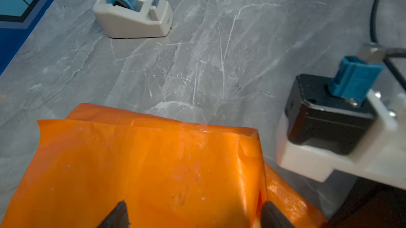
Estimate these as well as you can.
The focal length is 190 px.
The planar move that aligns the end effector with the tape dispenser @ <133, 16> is 3.8 inches left and 2.8 inches up.
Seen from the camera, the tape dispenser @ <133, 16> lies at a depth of 11.4 inches.
